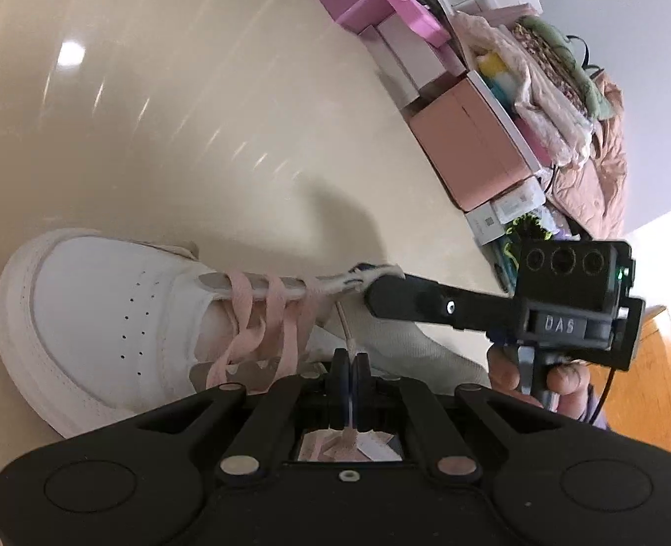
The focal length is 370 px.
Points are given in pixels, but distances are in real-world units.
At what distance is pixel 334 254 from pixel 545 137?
382mm

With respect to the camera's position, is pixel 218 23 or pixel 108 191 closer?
pixel 108 191

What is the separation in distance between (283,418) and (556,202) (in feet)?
2.683

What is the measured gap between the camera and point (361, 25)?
1.794 ft

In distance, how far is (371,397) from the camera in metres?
0.094

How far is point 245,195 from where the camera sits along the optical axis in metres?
0.239

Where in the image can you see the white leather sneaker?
(107,320)

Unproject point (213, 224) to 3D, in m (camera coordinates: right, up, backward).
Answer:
(-0.073, 0.029, -0.211)

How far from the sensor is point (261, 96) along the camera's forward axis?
295mm

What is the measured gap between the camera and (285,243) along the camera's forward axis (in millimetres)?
248

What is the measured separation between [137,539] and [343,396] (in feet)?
0.218

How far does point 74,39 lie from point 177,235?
0.174m

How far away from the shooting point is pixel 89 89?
0.566 feet

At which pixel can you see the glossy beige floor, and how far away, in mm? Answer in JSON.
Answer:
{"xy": [191, 107], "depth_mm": 232}

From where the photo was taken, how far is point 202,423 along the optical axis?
0.071 meters

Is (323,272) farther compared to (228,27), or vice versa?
(228,27)

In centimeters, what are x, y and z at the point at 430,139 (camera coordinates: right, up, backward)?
(14.0, 19.8, -51.2)

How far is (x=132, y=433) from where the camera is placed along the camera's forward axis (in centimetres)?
6.2

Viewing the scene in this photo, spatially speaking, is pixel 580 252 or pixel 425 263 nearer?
pixel 580 252
